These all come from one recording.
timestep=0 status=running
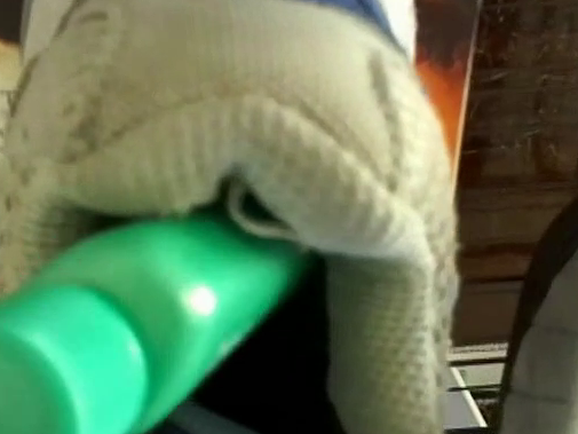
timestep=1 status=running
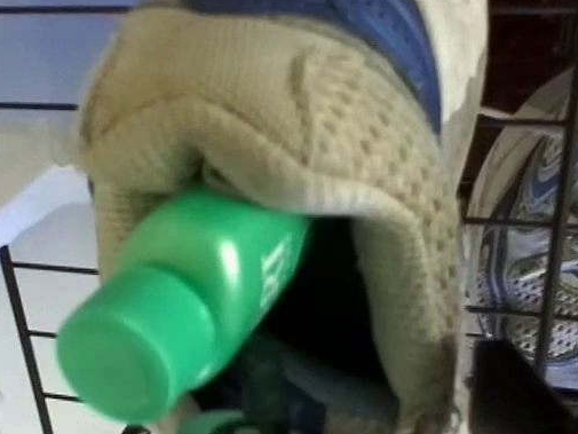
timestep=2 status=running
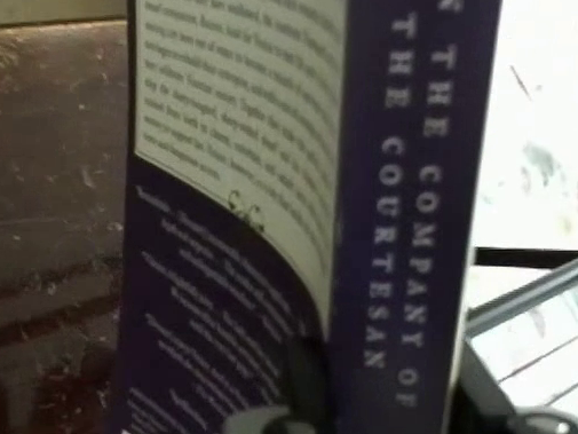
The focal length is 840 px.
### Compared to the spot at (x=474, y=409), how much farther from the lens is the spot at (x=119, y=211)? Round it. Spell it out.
Twenty-nine centimetres

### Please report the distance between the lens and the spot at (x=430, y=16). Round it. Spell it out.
Twelve centimetres

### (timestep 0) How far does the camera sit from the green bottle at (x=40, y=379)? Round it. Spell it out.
Nine centimetres

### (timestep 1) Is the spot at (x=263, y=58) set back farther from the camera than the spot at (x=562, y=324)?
No

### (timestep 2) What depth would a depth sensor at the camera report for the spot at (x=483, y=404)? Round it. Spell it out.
Fourteen centimetres

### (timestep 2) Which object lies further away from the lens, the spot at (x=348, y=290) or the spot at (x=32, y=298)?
The spot at (x=32, y=298)

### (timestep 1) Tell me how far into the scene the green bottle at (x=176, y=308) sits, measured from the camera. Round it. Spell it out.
Thirteen centimetres

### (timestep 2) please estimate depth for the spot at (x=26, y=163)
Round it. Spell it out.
Forty centimetres

